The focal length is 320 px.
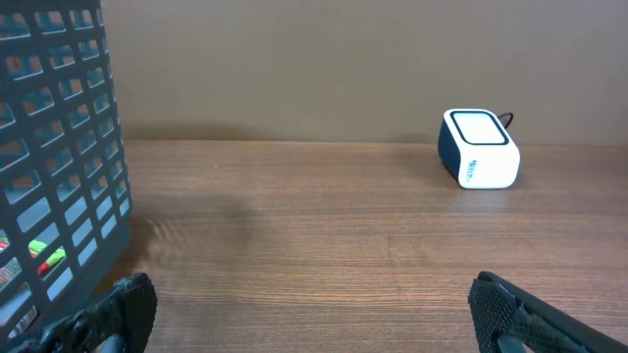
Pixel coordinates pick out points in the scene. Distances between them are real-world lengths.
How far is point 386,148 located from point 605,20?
0.40m

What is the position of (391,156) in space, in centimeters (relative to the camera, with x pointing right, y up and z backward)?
(13.7, 3.7, -57.2)

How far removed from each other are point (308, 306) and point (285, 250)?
0.260 feet

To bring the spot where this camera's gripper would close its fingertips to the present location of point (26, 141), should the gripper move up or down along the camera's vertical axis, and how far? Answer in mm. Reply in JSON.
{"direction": "up", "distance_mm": 58}

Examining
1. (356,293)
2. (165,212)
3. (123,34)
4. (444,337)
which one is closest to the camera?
(444,337)

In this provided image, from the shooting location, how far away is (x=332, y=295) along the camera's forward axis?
1.001 feet

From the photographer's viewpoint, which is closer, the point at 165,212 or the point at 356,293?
the point at 356,293

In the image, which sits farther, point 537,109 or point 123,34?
point 537,109

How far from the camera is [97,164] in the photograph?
11.77 inches

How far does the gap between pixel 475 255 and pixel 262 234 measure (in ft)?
0.80

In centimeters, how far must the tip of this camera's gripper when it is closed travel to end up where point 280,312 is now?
21.4

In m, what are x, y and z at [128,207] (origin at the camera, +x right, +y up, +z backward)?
(-0.214, -0.035, -0.363)

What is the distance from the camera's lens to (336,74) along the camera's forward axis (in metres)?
0.57

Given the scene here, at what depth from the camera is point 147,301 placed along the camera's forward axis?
0.09 meters

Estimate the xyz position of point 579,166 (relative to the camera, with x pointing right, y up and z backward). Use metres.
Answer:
(0.458, 0.019, -0.544)

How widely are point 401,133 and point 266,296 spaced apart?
1.422 feet

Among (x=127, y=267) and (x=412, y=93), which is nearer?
(x=127, y=267)

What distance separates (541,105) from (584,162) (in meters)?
0.12

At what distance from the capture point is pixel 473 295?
0.311ft

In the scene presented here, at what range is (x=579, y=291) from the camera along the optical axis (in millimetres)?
311

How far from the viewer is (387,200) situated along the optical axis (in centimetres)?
44.8

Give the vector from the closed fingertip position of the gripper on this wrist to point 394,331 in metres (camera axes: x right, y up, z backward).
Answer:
(0.070, -0.100, -0.177)

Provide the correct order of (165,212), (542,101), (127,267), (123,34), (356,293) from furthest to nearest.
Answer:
(542,101), (123,34), (165,212), (127,267), (356,293)

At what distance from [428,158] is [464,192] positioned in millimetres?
114

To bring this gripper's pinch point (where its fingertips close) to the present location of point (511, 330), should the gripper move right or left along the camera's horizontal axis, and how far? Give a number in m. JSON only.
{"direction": "right", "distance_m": 0.049}

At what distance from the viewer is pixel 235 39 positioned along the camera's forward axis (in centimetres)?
53.8

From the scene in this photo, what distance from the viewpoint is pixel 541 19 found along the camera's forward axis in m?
0.51
